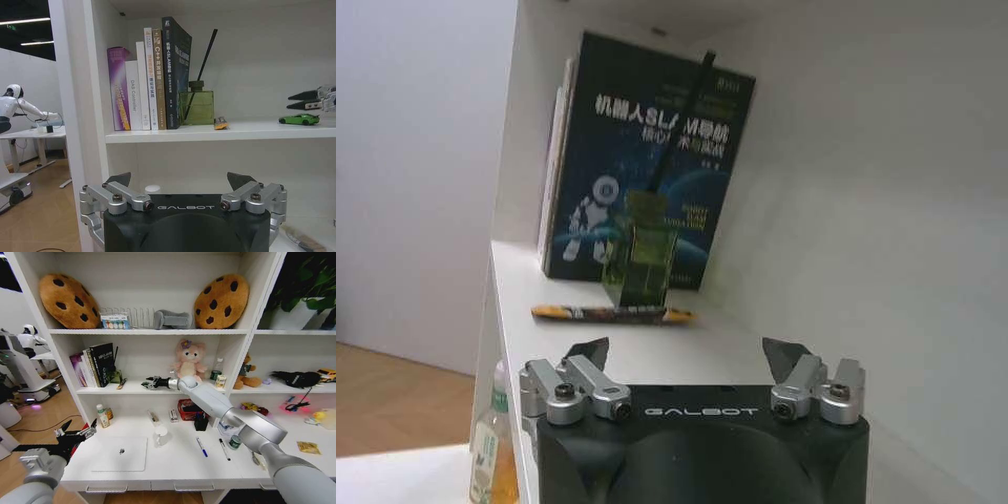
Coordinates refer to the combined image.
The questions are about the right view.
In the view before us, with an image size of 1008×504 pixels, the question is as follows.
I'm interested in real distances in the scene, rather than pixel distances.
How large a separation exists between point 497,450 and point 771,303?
39.8cm

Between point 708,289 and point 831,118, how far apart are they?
0.239 m

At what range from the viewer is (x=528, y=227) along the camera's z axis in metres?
0.587

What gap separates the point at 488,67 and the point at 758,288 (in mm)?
1558

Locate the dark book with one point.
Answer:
(652, 157)

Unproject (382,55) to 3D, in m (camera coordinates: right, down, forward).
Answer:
(-1.082, -0.761, 1.555)

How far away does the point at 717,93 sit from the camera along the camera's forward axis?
44.2 centimetres

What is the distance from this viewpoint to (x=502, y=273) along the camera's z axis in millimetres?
445

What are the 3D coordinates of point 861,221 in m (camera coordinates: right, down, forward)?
(0.151, -0.027, 0.316)

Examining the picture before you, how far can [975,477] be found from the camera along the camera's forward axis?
232 millimetres

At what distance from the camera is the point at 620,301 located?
39.7cm

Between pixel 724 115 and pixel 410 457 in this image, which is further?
pixel 410 457

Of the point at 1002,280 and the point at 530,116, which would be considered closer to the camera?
the point at 1002,280

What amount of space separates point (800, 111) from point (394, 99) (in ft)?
5.647

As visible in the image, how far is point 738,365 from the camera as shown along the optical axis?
338 mm

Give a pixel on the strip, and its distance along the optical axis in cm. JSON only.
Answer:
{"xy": [611, 313], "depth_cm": 37.0}

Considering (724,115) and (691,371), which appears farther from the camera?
(724,115)

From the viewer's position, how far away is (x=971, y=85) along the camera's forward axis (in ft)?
0.826

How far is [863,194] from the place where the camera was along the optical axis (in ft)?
1.037
